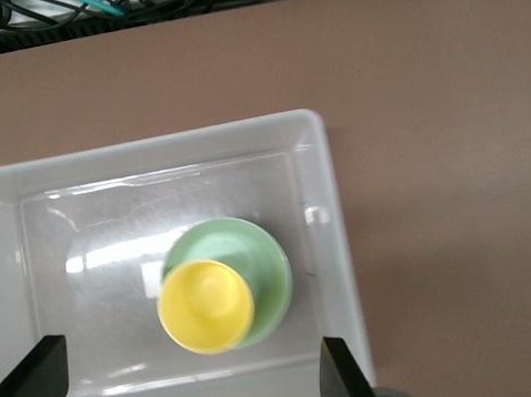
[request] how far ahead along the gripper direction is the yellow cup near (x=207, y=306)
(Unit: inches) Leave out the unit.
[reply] 7.9
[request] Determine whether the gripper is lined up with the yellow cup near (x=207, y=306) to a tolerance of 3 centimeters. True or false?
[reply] False.
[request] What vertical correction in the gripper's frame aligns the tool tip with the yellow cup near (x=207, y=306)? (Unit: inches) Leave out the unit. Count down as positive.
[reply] 1.8
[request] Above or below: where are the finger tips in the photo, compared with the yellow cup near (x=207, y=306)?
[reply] Below.
